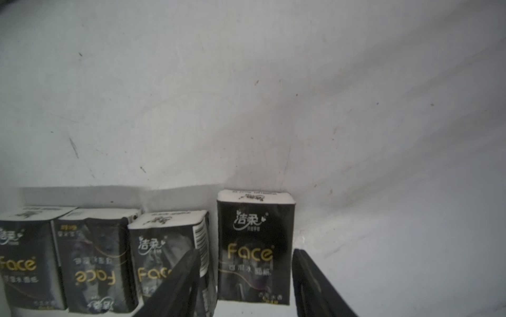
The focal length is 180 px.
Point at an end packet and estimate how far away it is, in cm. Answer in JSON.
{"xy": [256, 242], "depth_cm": 10.3}
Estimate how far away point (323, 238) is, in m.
0.124
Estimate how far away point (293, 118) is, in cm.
11.2
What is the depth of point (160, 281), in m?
0.109
